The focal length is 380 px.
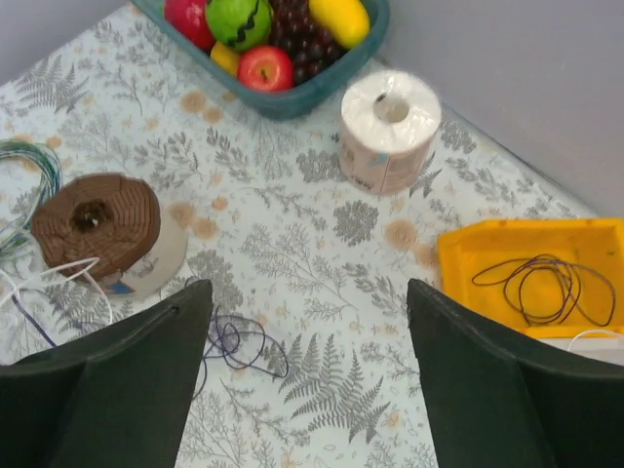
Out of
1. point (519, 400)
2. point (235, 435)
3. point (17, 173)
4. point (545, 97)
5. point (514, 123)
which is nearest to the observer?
point (519, 400)

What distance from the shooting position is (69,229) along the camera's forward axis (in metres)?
0.361

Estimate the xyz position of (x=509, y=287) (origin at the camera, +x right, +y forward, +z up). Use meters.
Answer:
(0.234, 0.451, -0.058)

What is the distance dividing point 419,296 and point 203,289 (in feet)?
0.251

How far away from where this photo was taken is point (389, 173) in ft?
1.456

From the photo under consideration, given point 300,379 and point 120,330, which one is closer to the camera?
point 120,330

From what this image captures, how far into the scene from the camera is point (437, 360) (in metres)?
0.113

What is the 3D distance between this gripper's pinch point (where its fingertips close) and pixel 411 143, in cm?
29.9

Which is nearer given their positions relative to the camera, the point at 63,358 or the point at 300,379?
the point at 63,358

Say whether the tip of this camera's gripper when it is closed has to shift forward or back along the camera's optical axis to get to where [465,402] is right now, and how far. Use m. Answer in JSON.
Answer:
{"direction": "back", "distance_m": 0.057}

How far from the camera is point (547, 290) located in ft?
1.468

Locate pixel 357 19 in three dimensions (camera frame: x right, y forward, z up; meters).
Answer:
(0.058, 0.493, 0.283)

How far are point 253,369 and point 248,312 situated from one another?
2.57 inches

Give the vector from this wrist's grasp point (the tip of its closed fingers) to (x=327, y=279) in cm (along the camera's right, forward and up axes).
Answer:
(1.9, 31.9, -3.1)

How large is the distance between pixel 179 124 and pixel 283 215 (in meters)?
0.214

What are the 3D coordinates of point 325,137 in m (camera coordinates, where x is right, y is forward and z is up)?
(0.018, 0.534, 0.140)

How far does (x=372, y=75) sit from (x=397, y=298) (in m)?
0.260

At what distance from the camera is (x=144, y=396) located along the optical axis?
9.1 centimetres

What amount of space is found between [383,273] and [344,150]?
156 mm

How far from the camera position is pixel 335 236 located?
48.6 cm

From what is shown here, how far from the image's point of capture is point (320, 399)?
1.390ft

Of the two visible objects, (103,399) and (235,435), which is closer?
(103,399)

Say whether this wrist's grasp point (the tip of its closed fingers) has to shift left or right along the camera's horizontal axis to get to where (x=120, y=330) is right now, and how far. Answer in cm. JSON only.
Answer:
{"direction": "left", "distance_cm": 4.6}

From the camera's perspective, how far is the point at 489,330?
0.308 ft

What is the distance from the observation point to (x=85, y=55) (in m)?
0.607

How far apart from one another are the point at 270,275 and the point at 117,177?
0.661 ft

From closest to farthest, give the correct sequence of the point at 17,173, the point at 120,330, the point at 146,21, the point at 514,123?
1. the point at 120,330
2. the point at 514,123
3. the point at 17,173
4. the point at 146,21
